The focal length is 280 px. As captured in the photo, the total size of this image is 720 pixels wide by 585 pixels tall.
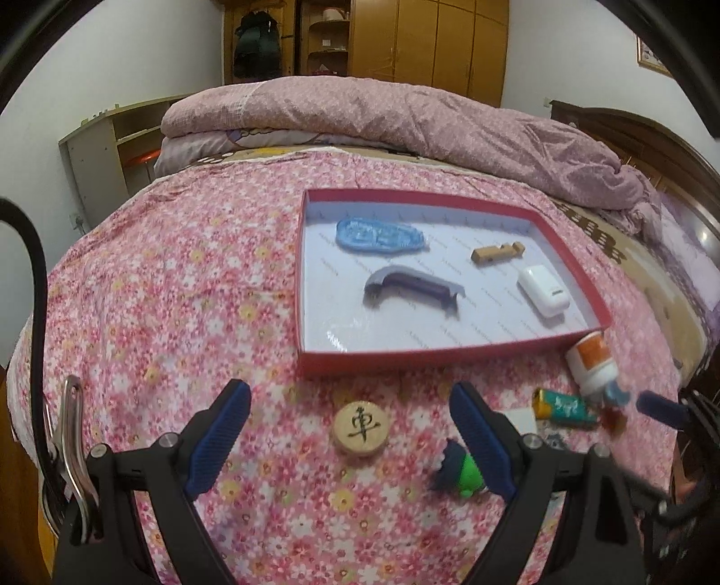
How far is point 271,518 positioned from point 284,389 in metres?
0.078

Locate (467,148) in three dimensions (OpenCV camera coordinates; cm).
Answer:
(30.1, -40.2, 56.6)

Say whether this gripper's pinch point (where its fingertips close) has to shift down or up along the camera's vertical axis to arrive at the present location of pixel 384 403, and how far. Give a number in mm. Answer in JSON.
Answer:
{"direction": "down", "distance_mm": 22}

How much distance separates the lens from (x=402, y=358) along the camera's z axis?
5.76 inches

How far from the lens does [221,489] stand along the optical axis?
0.383 ft

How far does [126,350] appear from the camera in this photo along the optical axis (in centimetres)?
14.1

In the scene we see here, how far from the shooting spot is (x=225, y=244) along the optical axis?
225mm

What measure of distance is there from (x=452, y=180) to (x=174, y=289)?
1.522ft

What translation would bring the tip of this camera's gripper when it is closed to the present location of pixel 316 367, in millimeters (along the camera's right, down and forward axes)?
(-17, -2, 19)

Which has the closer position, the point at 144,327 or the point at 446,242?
the point at 144,327

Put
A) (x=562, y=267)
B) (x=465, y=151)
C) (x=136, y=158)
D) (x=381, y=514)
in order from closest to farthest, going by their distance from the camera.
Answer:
(x=381, y=514), (x=562, y=267), (x=465, y=151), (x=136, y=158)

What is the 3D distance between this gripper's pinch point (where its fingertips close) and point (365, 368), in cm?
2.5

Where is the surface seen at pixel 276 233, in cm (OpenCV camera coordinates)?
(-6.7, -6.8, 24.2)

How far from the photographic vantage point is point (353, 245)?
22.9 cm

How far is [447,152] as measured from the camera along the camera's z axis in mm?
586

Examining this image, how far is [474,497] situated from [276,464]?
11.7 cm

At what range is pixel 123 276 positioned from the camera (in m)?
0.178

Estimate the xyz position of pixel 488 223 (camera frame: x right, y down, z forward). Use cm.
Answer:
(16.4, -9.9, 28.3)

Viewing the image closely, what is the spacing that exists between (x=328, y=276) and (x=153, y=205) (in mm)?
308

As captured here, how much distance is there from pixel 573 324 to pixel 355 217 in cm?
24.0

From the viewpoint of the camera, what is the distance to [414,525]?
0.111 meters

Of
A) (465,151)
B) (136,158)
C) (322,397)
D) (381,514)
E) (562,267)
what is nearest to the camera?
(381,514)

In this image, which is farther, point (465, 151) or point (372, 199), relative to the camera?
point (465, 151)

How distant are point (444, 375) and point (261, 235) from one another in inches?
7.49

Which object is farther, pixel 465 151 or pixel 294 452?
pixel 465 151

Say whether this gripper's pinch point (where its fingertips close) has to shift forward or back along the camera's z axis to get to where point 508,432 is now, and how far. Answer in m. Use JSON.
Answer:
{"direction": "back", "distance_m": 0.058}

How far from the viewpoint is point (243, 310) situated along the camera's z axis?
190mm
